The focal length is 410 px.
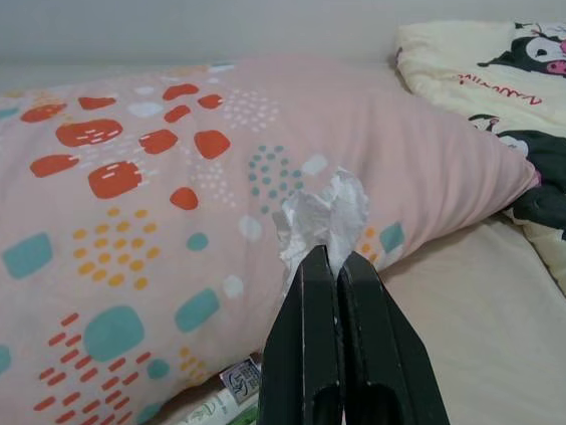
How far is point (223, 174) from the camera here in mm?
317

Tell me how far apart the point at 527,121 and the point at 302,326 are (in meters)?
0.653

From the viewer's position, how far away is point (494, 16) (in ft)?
2.841

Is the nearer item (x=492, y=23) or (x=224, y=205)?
(x=224, y=205)

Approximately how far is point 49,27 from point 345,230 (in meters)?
0.968

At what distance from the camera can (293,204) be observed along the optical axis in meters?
0.119

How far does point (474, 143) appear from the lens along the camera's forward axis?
0.414m

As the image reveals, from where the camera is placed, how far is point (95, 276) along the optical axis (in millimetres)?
251

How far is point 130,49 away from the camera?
0.869 meters

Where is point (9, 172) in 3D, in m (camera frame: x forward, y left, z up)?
(0.287, 0.188, 0.028)

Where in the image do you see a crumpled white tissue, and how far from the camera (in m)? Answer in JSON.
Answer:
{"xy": [322, 210], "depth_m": 0.113}

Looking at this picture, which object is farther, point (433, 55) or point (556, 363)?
point (433, 55)

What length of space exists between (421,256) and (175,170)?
250 millimetres

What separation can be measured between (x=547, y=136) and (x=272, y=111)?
0.363m

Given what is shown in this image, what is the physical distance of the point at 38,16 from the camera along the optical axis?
0.836 metres

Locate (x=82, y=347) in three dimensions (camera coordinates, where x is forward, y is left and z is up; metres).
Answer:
(0.233, 0.112, -0.075)

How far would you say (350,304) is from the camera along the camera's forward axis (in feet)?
0.262

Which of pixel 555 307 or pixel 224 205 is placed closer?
pixel 224 205
